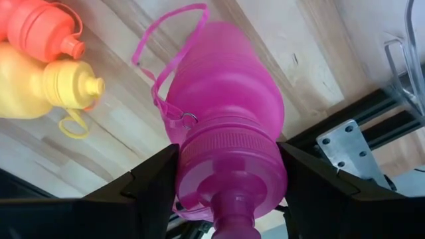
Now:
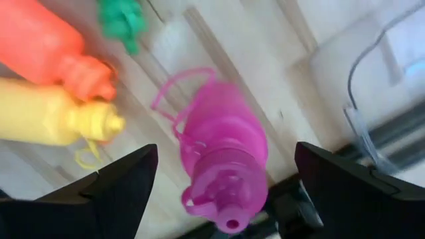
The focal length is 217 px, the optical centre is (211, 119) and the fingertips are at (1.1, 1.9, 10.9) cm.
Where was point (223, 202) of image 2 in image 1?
[224, 213]
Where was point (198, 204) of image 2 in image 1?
[188, 206]
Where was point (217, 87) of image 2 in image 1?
[212, 28]
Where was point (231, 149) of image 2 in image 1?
[233, 128]
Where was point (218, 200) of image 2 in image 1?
[217, 210]
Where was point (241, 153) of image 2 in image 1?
[248, 134]
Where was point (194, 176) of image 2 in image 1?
[182, 167]
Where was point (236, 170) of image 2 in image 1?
[242, 162]
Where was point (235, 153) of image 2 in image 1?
[239, 134]
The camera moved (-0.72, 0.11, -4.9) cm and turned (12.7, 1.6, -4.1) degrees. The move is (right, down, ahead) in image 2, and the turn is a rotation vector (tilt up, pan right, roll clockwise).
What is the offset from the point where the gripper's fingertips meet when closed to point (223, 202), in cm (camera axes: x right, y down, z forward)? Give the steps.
In image 1: (224, 213)
Lens distortion: small
Without the rotation = (224, 213) rotated by (-12.7, -1.6, 4.1) degrees = (210, 278)
Parallax in y = 278 - 202 = 76 px
Pixels from centre = 278 - 119 = 159 px
Depth = (focal length × move down - pixels from centre × move ahead) / parallax = (217 × 0.11 - 159 × (-4.9)) / 76 = (23.87 - (-779.1)) / 76 = 802.97 / 76 = 10.6 cm
Right of the camera = (x - centre x) × depth / focal length = (223 - 211) × 10.6 / 217 = 0.6 cm
Down from the camera = (y - centre y) × depth / focal length = (202 - 119) × 10.6 / 217 = 4.1 cm
Offset = (right, down, depth) - fingertips = (0.6, 4.1, 10.6) - (1.1, 1.9, 10.9) = (-0.5, 2.2, -0.3) cm
Would closing now pinch that exact spot? no
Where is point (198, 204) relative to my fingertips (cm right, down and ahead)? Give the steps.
In image 1: (188, 206)
Lens distortion: small
Without the rotation = (188, 206) rotated by (-12.7, -1.6, 4.1) degrees = (170, 266)
Parallax in y = 266 - 204 = 62 px
Pixels from centre = 266 - 119 = 147 px
Depth = (focal length × move down - pixels from centre × move ahead) / parallax = (217 × 0.11 - 147 × (-4.9)) / 62 = (23.87 - (-720.3)) / 62 = 744.17 / 62 = 12.0 cm
Right of the camera = (x - centre x) × depth / focal length = (198 - 211) × 12.0 / 217 = -0.7 cm
Down from the camera = (y - centre y) × depth / focal length = (204 - 119) × 12.0 / 217 = 4.7 cm
Offset = (right, down, depth) - fingertips = (-0.7, 4.7, 12.0) - (1.1, 1.9, 10.9) = (-1.8, 2.8, 1.1) cm
Would closing now pinch that exact spot? no
